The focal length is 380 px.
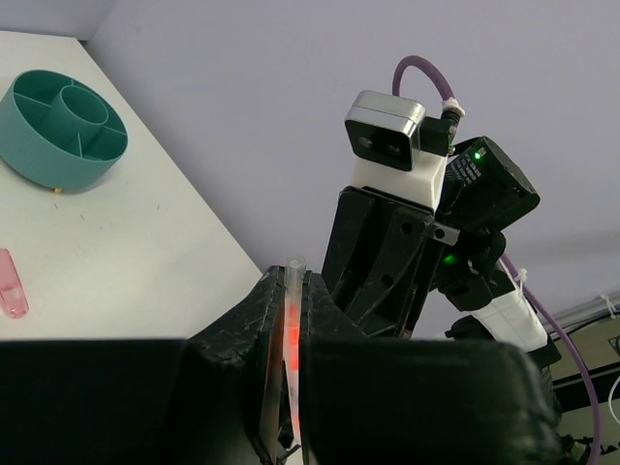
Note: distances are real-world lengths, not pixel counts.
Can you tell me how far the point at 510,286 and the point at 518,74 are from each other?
1.384 ft

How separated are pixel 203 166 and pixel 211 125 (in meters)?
0.090

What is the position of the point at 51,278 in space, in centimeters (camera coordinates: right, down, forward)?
(-32.6, 5.4, 47.6)

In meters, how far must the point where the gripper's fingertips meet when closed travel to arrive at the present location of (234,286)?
0.620

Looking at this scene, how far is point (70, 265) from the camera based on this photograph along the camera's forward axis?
50.3 centimetres

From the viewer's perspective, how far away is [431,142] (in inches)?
8.72

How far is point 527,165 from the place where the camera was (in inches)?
25.77

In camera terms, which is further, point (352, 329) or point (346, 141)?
point (346, 141)

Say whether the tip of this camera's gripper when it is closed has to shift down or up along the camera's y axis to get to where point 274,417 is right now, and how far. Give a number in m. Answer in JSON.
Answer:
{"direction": "down", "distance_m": 0.028}

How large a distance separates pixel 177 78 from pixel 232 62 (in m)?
0.125

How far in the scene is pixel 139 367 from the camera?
33mm

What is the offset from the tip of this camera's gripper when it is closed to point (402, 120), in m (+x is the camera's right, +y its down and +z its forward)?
(0.057, -0.080, 0.058)

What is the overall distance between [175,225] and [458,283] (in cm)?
53.0

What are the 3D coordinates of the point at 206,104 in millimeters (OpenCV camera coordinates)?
(-209, -267, 768)

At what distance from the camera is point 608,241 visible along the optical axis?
663mm

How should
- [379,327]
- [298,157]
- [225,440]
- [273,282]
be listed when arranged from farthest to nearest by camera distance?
[298,157]
[379,327]
[273,282]
[225,440]

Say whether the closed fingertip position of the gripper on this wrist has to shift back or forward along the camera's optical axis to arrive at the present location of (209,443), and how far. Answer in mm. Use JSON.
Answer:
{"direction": "back", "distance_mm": 102}

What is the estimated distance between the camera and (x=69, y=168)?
19.46 inches

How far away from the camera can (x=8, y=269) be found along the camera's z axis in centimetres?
43.2

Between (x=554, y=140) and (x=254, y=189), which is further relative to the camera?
(x=254, y=189)

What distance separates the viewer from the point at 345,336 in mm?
83

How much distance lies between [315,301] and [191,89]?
767 millimetres

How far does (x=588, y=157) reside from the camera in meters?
0.622

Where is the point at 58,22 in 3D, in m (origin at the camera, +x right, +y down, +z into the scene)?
(-0.452, -0.384, 0.677)

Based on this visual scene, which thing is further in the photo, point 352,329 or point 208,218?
point 208,218

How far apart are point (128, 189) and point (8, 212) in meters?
0.196

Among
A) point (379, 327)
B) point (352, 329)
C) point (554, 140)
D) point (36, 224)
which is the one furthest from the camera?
point (554, 140)
